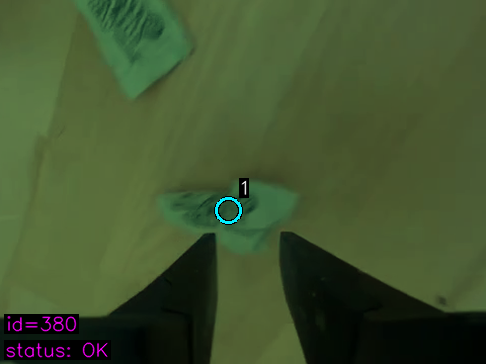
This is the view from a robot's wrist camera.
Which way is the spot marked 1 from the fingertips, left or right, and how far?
Left 0.5 centimetres.
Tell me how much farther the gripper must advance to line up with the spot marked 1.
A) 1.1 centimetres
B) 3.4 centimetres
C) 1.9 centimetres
B)
